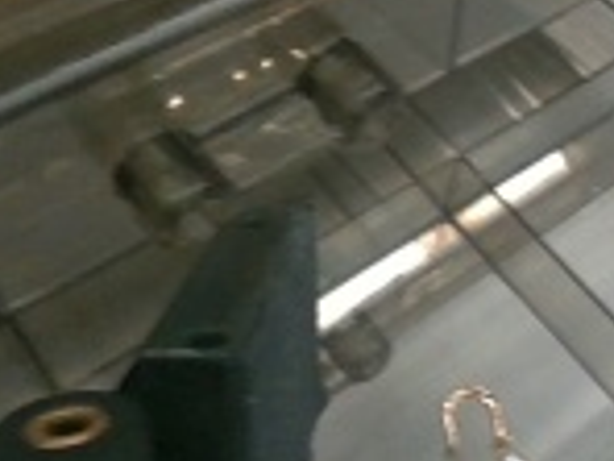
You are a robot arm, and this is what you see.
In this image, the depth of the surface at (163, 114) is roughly 10.3 cm.
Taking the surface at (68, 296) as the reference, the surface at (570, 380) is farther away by 6.7 cm.
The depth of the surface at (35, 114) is 9.4 cm.
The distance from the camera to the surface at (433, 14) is 12.1 cm.
